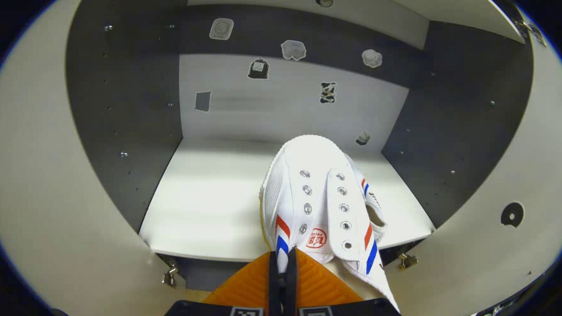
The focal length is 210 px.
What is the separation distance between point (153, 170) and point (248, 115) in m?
0.221

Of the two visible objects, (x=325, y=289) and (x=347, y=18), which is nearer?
(x=325, y=289)

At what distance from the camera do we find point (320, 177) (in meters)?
0.179

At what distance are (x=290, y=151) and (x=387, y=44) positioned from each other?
1.155ft

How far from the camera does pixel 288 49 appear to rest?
31.3 cm

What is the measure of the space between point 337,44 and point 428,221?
427mm

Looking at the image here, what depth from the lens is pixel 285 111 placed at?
404 mm

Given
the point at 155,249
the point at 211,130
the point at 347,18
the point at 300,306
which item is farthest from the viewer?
the point at 211,130

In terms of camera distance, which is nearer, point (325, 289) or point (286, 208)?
point (325, 289)

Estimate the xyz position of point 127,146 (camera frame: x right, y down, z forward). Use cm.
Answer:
(-18.6, -1.6, 19.5)

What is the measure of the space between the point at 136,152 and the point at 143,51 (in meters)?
0.152

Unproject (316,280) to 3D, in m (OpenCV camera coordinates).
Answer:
(0.019, 0.075, 0.089)

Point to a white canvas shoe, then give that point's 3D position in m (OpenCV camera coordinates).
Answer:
[320,202], at (0.033, 0.042, 0.164)

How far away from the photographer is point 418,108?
37.7 centimetres

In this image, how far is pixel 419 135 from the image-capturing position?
1.245 ft

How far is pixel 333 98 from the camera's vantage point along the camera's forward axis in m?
0.394

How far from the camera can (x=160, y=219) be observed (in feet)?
0.804

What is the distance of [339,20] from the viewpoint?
27.5 centimetres
